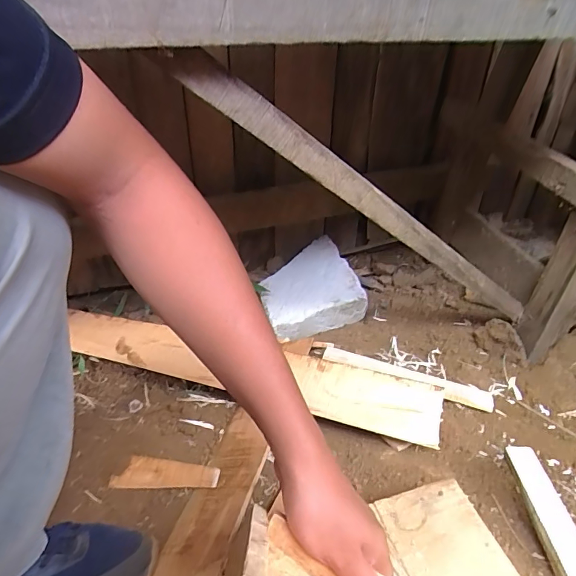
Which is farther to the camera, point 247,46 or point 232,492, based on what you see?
point 232,492

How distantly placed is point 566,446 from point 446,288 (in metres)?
0.41

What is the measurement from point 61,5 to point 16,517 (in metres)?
0.43

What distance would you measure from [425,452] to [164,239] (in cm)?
47.5

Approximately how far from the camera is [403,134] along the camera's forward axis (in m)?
0.99

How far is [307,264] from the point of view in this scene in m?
0.91

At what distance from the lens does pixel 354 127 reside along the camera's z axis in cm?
78.5

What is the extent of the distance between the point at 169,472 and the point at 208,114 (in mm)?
597

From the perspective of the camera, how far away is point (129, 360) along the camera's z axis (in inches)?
27.81

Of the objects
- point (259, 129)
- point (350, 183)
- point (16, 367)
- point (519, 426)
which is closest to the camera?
point (16, 367)

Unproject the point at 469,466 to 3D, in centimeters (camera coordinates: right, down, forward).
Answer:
(24.4, 23.9, 55.8)

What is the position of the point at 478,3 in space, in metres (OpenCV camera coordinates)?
(0.161, -0.241, 0.352)

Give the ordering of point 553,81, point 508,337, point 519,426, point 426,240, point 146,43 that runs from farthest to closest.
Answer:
point 553,81 → point 508,337 → point 519,426 → point 426,240 → point 146,43

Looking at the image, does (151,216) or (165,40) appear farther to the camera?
(165,40)

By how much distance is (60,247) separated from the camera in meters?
0.28

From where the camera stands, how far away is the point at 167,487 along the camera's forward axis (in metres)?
0.56

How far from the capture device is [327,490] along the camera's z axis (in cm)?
30.3

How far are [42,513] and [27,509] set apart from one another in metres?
0.01

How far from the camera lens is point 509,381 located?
696 mm

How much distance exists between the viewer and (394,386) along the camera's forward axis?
23.89 inches

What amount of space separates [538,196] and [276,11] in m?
0.92

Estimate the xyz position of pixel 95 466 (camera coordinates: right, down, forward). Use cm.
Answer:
(-27.0, 25.0, 58.4)

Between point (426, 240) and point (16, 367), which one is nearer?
point (16, 367)
